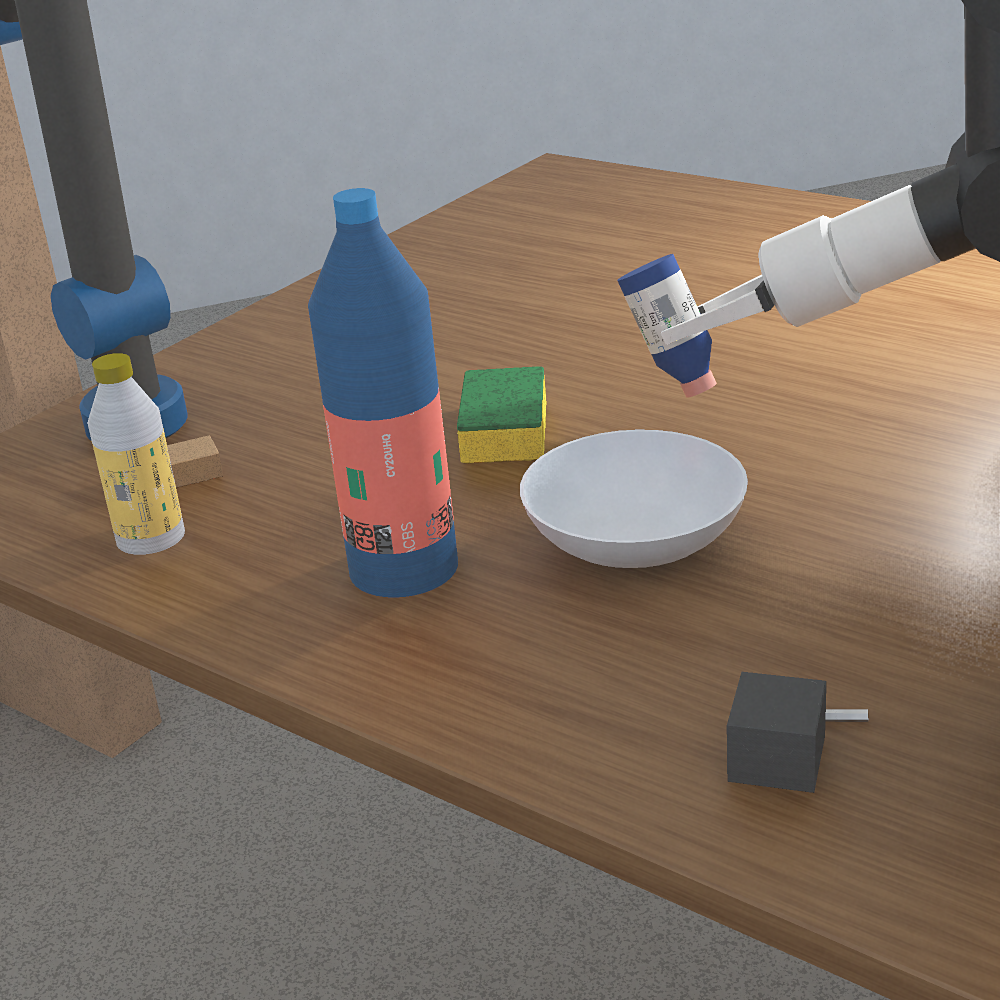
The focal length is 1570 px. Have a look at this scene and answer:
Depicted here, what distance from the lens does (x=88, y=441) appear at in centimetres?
150.5

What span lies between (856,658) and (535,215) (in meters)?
0.978

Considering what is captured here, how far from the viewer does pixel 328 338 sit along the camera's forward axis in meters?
1.126

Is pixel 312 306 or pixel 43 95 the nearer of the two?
pixel 312 306

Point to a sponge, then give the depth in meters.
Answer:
(502,415), 1.395 meters

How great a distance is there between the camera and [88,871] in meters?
2.345

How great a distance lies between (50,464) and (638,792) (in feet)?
2.372

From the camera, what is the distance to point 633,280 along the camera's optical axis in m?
1.375

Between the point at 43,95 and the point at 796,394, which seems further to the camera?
the point at 796,394

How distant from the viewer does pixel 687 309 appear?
138.1cm

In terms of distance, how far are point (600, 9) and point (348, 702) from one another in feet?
11.222

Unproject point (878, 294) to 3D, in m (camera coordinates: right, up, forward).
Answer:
(0.397, 0.216, 1.652)

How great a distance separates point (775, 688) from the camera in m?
1.011

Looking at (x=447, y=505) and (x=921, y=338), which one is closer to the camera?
(x=447, y=505)

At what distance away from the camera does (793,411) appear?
4.723ft

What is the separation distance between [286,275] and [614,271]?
262.1 centimetres

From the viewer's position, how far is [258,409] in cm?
153.5

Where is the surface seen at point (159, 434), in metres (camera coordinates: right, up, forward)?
(-0.277, 0.053, 1.282)
